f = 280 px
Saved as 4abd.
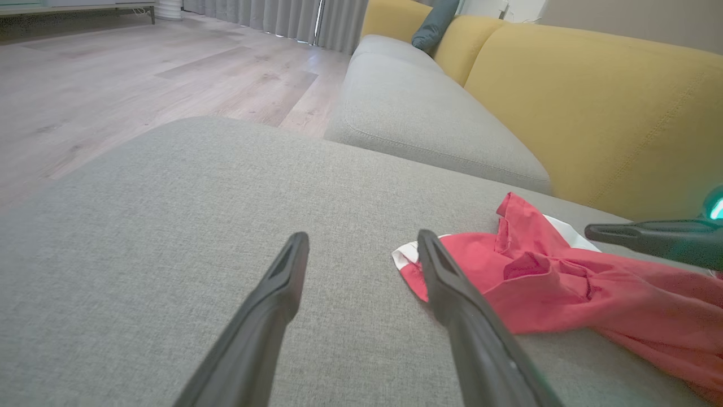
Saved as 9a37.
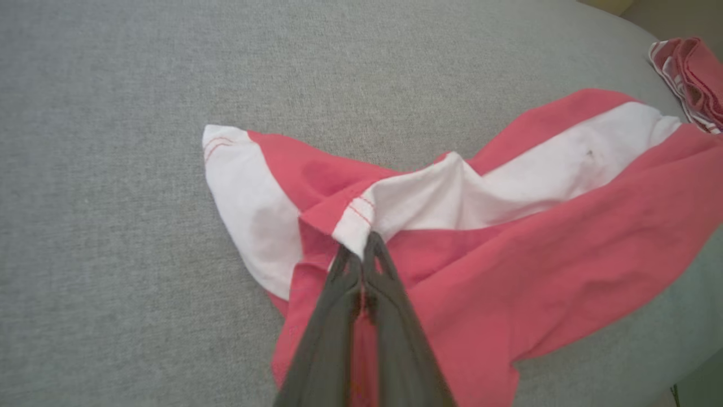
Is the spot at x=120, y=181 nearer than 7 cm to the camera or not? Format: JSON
{"estimate": false}
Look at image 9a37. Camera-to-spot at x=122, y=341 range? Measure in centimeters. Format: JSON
{"estimate_cm": 10.4}
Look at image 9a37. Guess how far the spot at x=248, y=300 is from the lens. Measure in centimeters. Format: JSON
{"estimate_cm": 12.0}
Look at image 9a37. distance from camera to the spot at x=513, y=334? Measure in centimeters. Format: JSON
{"estimate_cm": 11.5}
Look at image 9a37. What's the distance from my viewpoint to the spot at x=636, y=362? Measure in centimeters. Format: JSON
{"estimate_cm": 17.9}
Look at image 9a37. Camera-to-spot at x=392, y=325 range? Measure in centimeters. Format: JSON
{"estimate_cm": 6.6}
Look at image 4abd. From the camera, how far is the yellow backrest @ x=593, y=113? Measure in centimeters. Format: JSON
{"estimate_cm": 63.7}
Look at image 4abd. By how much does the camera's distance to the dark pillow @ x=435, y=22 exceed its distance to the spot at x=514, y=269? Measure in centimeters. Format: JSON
{"estimate_cm": 182.0}
